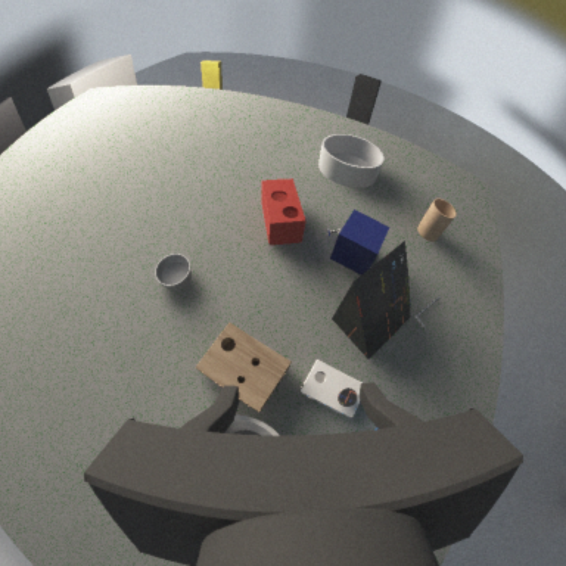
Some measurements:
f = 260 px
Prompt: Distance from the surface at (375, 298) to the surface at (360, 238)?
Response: approximately 8 centimeters

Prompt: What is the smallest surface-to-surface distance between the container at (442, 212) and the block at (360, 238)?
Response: approximately 9 centimeters

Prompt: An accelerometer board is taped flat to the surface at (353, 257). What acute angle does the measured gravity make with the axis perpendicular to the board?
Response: approximately 90°

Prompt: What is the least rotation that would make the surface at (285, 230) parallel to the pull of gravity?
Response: approximately 1°

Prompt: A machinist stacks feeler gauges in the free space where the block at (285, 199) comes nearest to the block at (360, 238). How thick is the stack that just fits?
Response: approximately 4 centimeters

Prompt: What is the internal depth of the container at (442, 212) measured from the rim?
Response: approximately 5 centimeters

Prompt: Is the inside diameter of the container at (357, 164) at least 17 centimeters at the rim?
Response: no

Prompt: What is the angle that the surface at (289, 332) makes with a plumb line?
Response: approximately 90°

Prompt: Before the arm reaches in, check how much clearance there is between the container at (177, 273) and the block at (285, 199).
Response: approximately 10 centimeters

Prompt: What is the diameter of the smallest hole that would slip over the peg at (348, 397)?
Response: approximately 2 centimeters

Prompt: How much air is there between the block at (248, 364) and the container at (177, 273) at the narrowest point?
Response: approximately 8 centimeters

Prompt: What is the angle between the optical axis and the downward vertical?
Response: approximately 30°

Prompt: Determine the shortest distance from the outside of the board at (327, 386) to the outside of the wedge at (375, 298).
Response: approximately 3 centimeters

